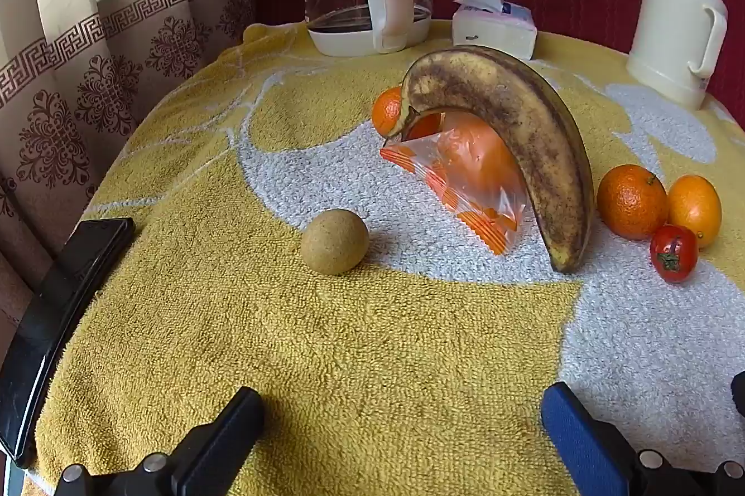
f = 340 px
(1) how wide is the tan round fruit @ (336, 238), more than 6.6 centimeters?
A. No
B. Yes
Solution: A.
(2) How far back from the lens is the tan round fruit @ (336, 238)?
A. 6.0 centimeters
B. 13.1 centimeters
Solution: B.
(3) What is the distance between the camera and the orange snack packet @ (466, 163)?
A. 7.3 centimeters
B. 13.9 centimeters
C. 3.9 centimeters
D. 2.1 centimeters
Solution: B.
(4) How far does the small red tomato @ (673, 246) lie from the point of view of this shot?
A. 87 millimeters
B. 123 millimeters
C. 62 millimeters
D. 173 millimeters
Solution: B.
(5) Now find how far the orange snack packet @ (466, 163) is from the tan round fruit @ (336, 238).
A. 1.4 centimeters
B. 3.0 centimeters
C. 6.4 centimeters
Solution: C.
